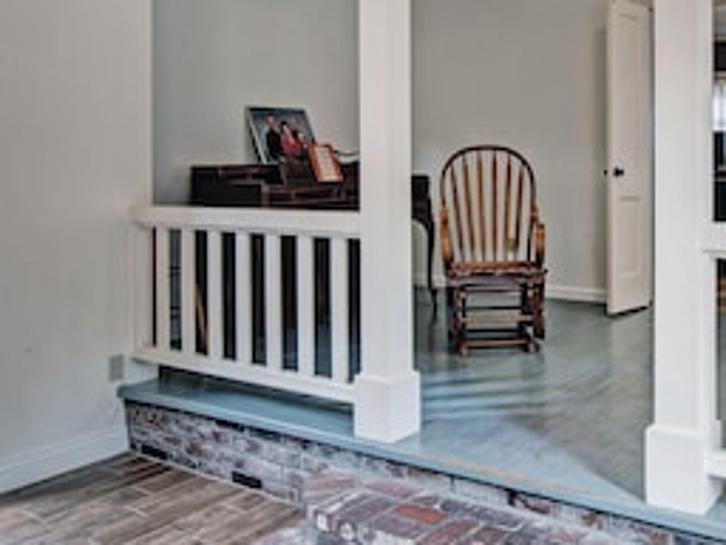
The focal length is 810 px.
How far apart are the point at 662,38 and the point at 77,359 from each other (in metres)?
2.80

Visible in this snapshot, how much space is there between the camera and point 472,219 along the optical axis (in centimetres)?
485

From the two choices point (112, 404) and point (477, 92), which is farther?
point (477, 92)

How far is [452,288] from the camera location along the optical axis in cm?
424

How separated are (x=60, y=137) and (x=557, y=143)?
3.14 meters

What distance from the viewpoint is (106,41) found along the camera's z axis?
12.2ft

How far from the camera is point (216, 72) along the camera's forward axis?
15.4 ft

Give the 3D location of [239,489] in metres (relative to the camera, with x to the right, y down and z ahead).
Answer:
(-0.44, 0.81, 3.45)

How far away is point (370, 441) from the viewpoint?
2.97 m

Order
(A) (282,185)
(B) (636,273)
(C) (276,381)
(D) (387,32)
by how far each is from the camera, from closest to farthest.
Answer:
(D) (387,32) → (C) (276,381) → (A) (282,185) → (B) (636,273)

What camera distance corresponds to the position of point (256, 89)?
493 cm

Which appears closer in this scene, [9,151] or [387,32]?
[387,32]

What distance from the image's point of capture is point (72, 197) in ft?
12.2

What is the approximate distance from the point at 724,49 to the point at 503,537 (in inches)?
342

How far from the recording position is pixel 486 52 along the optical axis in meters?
5.69

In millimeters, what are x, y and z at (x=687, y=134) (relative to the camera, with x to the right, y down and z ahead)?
(897, -378, 2080)

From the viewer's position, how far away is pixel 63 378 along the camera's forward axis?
3767 millimetres

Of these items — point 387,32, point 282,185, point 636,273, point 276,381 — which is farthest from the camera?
point 636,273

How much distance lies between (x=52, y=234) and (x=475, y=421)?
6.30ft

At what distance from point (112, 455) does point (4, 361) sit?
645 mm

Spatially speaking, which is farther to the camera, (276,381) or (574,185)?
(574,185)

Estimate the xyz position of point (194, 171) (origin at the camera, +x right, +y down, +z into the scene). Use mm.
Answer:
(-861, -568, 4543)

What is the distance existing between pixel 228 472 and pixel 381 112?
5.22ft
